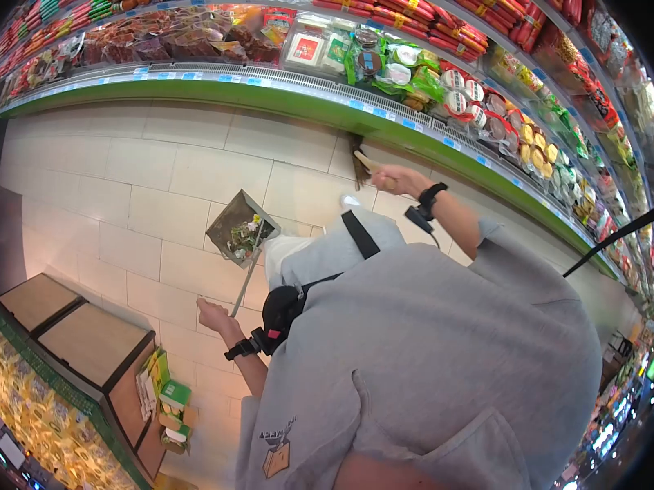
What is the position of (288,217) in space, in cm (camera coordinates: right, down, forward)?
(-21.5, -15.5, 138.0)

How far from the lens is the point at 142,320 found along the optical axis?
1.48 metres

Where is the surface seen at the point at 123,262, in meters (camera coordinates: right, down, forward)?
(-1.439, 0.124, 1.358)

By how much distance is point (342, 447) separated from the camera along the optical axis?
0.481 feet

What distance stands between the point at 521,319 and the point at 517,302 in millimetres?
20

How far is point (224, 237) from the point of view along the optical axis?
109.8 centimetres

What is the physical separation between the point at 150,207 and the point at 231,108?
31.87 inches

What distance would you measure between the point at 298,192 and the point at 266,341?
95.5 centimetres

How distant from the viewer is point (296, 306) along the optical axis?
445mm

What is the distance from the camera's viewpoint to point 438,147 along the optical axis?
101.9 cm

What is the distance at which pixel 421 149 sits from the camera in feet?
3.58

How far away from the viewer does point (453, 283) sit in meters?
0.23

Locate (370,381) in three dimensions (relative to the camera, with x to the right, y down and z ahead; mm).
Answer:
(40, 123, 202)

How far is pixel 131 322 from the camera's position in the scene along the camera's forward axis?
1461mm

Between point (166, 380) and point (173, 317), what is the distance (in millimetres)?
611

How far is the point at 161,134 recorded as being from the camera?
4.038 feet

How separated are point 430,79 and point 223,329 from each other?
1073 mm
